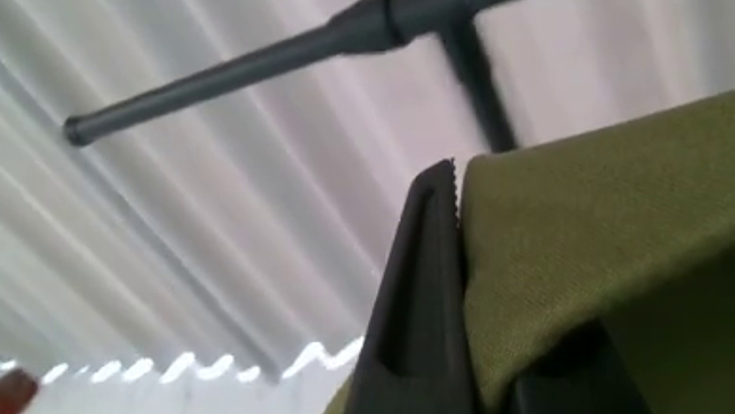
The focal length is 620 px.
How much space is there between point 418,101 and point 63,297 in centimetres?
151.8

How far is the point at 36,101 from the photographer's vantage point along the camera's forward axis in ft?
4.954

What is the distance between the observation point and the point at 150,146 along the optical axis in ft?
4.858

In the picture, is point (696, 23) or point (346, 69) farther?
point (346, 69)

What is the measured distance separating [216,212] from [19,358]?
1.561m

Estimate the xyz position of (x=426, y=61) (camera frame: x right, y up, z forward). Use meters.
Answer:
(0.111, 0.270, 1.136)

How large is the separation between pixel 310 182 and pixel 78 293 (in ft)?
3.612

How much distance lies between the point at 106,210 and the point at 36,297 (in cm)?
70.3

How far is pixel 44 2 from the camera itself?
1322 mm

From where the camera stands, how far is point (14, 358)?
2608 mm

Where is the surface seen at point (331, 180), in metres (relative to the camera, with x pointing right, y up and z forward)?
(-0.078, 0.061, 1.409)

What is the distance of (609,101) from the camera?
1.111 meters

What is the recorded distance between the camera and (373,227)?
1.472 m

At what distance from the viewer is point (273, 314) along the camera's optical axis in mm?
1805

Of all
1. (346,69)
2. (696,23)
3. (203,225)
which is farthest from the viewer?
(203,225)

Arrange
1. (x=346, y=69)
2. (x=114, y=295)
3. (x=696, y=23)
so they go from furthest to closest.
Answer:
(x=114, y=295), (x=346, y=69), (x=696, y=23)

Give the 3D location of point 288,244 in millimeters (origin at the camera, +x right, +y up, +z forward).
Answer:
(-196, -95, 1579)

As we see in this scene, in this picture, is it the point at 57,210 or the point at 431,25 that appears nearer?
the point at 431,25

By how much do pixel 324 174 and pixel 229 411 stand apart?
94.8 centimetres

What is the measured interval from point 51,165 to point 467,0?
1.569 metres

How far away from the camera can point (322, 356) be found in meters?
1.876

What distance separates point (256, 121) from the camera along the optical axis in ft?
4.424

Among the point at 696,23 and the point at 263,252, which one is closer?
the point at 696,23
